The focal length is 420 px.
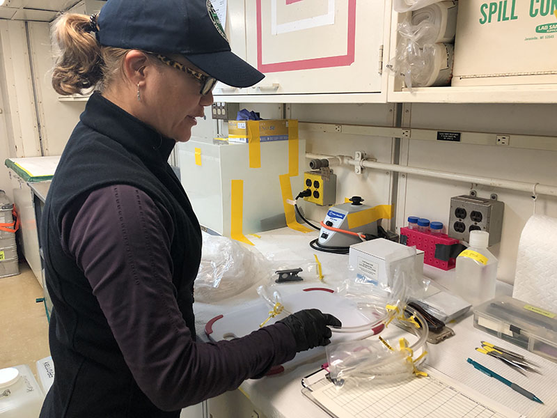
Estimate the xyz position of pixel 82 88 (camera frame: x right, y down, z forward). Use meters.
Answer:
(-0.38, -0.23, 0.81)

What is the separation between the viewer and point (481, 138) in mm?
1295

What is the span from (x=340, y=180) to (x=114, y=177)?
1.33 meters

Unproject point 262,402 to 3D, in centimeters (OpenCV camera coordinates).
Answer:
(-3, 37, 81)

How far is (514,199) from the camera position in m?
1.29

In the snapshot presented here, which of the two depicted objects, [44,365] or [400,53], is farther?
[44,365]

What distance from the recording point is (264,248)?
166cm

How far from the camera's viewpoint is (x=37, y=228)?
274 cm

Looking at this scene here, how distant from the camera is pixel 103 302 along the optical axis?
61cm

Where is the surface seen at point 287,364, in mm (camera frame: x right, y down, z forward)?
(20, 331, 894)

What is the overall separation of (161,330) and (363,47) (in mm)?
964

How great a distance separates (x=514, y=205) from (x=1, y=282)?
376 centimetres

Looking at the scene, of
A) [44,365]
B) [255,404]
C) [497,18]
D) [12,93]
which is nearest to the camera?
[255,404]

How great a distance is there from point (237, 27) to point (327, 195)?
79 centimetres

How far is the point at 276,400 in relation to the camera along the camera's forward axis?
2.61ft

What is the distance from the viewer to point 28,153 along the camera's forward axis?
12.4 ft

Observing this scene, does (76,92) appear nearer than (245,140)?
Yes

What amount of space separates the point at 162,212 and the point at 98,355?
302 mm

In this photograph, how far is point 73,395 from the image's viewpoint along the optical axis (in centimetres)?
77

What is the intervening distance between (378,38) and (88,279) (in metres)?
0.96

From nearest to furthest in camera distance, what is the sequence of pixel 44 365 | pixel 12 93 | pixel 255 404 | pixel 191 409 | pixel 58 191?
pixel 58 191
pixel 255 404
pixel 191 409
pixel 44 365
pixel 12 93

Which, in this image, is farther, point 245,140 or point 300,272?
point 245,140

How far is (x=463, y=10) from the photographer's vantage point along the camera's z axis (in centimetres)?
106
